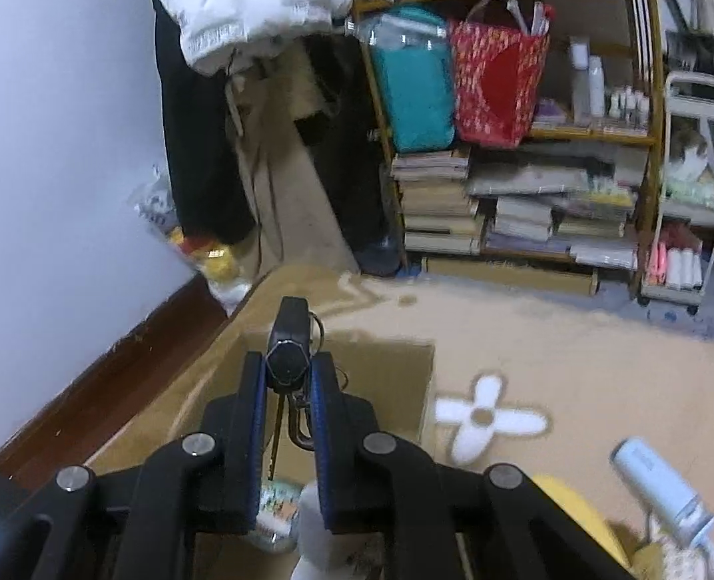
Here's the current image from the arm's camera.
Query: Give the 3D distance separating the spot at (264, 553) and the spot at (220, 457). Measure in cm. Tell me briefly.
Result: Roughly 23.7 cm in a straight line.
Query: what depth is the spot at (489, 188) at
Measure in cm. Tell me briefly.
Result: Around 94.1 cm.
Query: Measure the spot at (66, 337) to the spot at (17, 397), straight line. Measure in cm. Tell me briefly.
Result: Around 22.8 cm.
